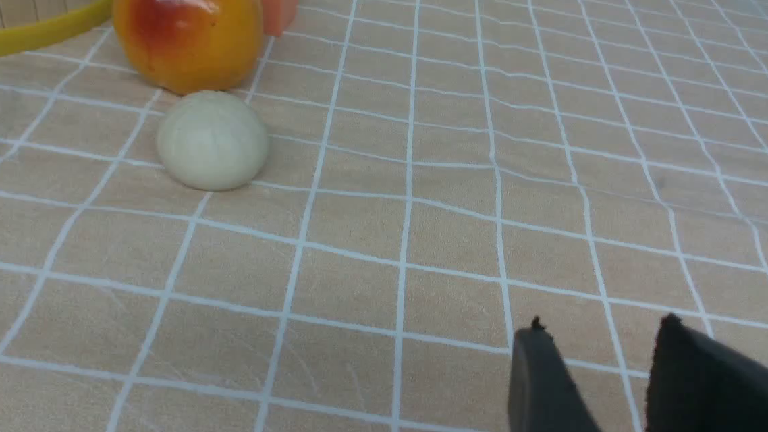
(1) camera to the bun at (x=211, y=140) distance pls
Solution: 27.9 cm.
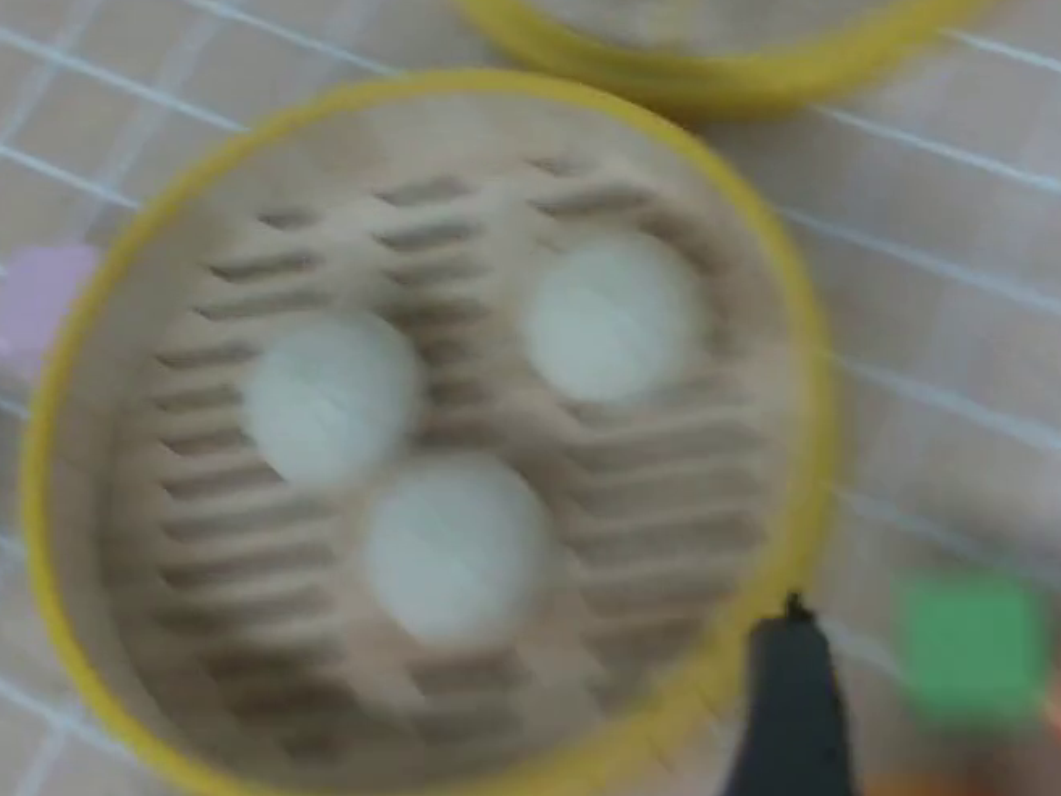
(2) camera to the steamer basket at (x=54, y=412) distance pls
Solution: 40.8 cm.
